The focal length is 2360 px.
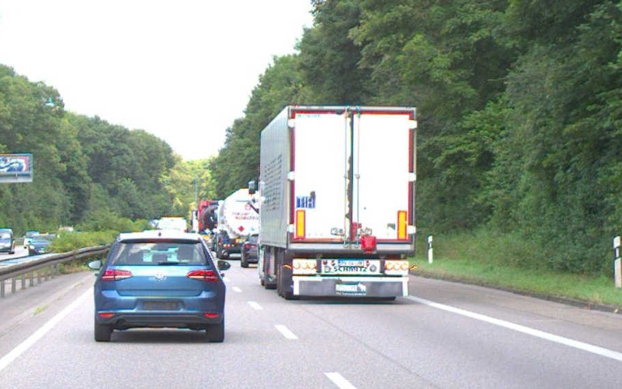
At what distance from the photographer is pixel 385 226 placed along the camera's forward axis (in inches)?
1840

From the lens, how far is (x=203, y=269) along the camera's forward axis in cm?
2971

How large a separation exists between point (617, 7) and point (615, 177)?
27.4ft

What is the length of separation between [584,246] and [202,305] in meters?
35.7

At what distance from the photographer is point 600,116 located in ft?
200

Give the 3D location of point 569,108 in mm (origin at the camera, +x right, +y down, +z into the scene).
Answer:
(6569, -2165, 60517)

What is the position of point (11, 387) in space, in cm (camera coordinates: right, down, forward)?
(-273, 175, 2134)

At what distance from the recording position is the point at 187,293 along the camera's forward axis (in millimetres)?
29617

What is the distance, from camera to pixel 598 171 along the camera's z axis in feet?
221

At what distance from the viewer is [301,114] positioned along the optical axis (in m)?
46.7

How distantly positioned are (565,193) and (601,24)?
10.7 meters

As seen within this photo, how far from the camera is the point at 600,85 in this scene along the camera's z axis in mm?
60575

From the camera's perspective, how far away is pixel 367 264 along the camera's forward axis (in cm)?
4684

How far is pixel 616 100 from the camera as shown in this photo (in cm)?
5793

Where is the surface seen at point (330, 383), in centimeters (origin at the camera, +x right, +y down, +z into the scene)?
(19, 180, 2263)

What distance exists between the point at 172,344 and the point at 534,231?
4773cm
